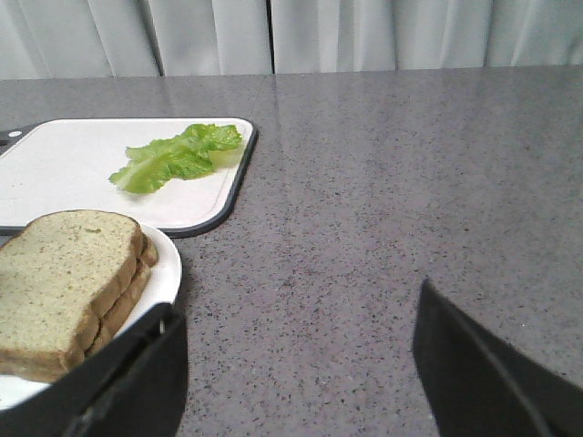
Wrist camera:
The distance between the lens and the spot at pixel (367,139) is 0.55 m.
The z-distance from the camera to the spot at pixel (403,174) is 0.48 m.
The distance between the lens and the spot at pixel (339,32) is 0.71 m.
From the camera, the spot at pixel (275,150) is more distant than the spot at pixel (487,294) by 0.20 m.
